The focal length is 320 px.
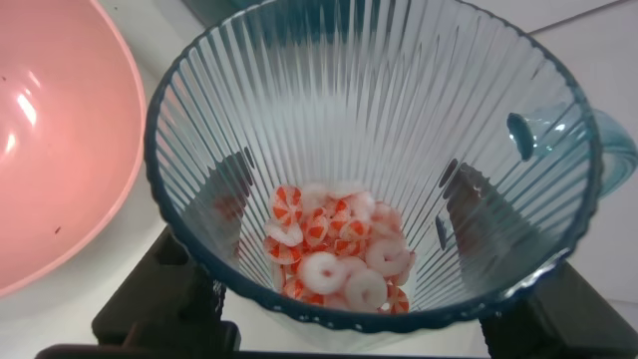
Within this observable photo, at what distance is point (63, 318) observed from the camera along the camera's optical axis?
0.577 ft

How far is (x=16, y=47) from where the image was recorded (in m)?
0.153

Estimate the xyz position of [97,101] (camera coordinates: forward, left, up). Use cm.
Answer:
(15.6, 10.6, 4.0)

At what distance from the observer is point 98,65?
0.148m

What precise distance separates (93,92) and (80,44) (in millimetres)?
21

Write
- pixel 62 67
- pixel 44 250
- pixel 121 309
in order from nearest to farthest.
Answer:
pixel 121 309 → pixel 44 250 → pixel 62 67

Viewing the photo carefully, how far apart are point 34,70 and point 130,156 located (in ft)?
0.244

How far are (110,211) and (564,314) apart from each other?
6.04 inches

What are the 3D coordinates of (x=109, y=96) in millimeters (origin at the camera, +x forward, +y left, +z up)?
(150, 97, 41)

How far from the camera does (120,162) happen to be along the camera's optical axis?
0.475 feet

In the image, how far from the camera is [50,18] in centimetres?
14.4

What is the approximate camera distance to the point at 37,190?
0.513ft

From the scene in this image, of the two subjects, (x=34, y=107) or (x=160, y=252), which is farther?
(x=34, y=107)

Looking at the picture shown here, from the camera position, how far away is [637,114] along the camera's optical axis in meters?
0.344

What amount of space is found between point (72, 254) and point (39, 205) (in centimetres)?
5.0

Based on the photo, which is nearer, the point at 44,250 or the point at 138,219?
the point at 44,250

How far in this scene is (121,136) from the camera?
14.8cm
